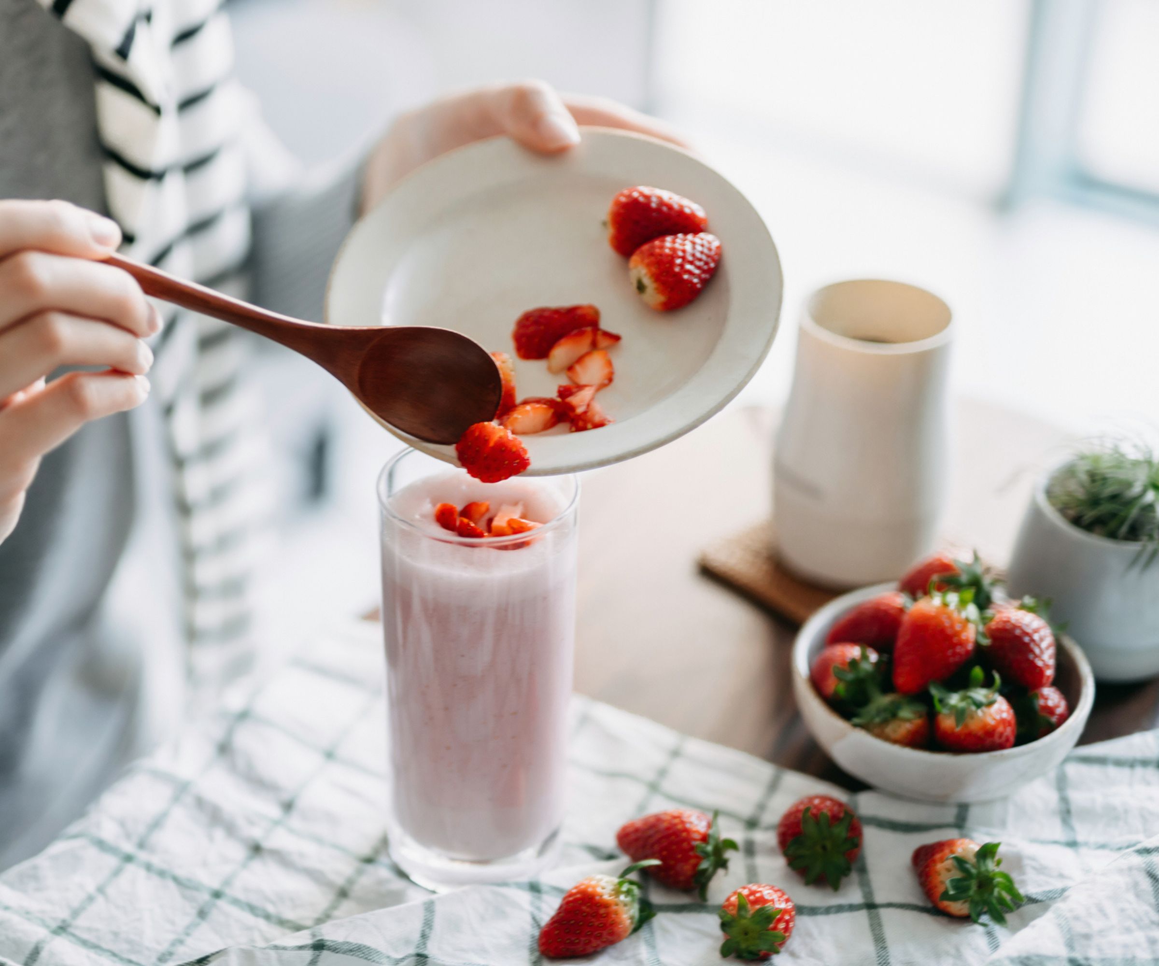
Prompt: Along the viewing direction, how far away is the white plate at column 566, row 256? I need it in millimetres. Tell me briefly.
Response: Depth: 671 mm.

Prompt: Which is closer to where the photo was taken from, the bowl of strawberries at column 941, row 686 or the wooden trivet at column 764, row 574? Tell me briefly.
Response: The bowl of strawberries is closest.

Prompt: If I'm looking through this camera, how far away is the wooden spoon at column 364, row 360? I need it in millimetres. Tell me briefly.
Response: Estimated at 594 mm.

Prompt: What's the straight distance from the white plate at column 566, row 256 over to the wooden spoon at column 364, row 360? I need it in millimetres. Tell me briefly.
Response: About 112 mm, straight-line.

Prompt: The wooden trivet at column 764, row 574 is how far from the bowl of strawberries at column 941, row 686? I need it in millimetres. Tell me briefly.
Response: Just about 153 mm.

